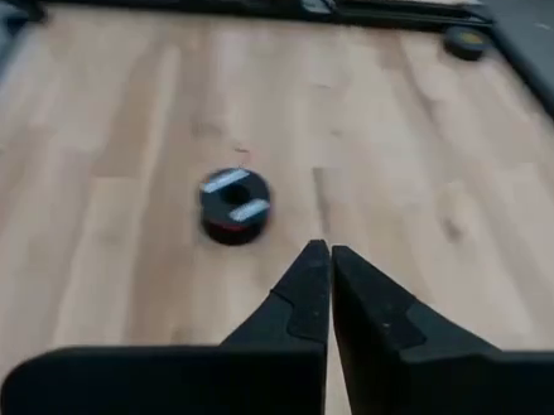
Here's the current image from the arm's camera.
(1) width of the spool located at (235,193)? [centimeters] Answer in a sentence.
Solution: Measured across, the spool located at (235,193) comes to 6.1 centimeters.
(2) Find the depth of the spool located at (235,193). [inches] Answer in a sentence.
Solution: Relative to the camera, the spool located at (235,193) sits at a depth of 15.0 inches.
